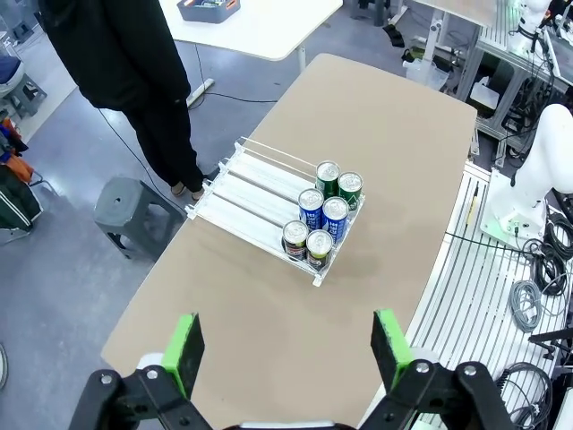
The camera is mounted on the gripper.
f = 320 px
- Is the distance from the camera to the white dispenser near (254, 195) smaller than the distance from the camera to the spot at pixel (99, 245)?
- Yes.
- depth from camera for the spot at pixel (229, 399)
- Approx. 0.606 m.
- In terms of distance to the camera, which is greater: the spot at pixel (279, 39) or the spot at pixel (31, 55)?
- The spot at pixel (31, 55).
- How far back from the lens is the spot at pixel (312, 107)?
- Approx. 0.942 m.
